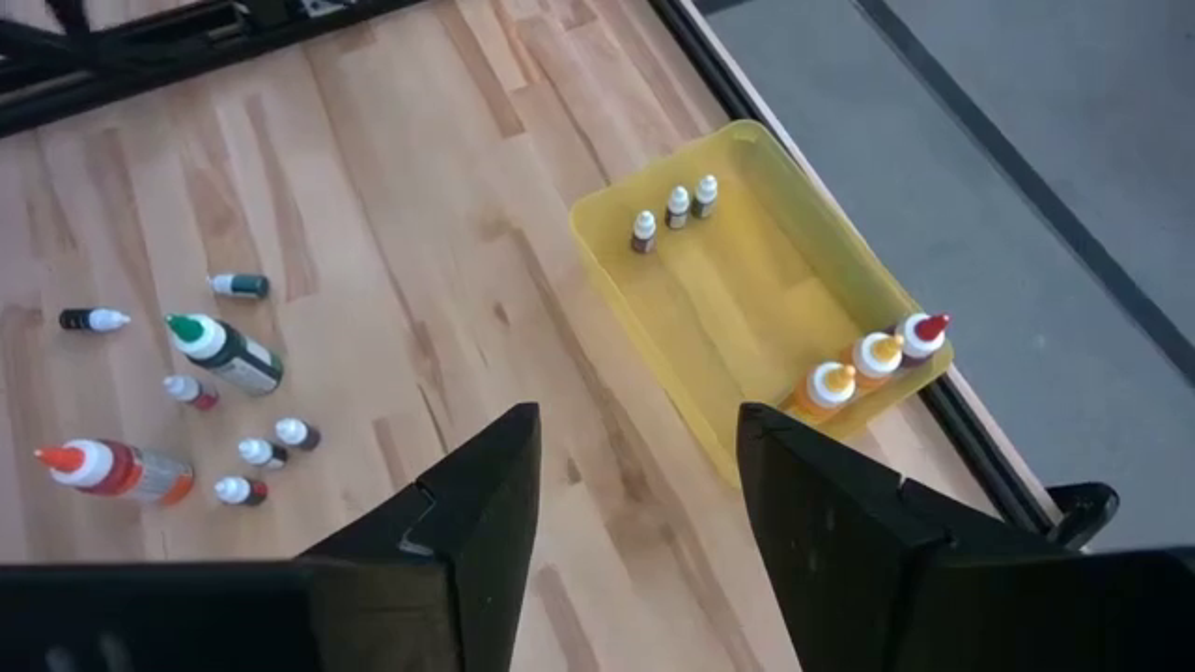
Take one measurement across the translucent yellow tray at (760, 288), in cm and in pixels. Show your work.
True size: about 19.9 cm
Edge pixels: (642, 354), (826, 203)
Apparent size = sqrt((826 - 642)^2 + (354 - 203)^2) = 238 px
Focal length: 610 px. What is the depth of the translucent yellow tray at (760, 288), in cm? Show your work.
Distance = focal length * true size / apparent size = 610 * 19.9 / 238 = 51.0 cm
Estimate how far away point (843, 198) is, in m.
1.56
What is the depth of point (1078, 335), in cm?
142.3
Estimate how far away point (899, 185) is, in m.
1.58
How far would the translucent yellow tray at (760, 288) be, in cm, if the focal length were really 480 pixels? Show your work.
Distance = focal length * true size / apparent size = 480 * 19.9 / 238 = 40.1 cm
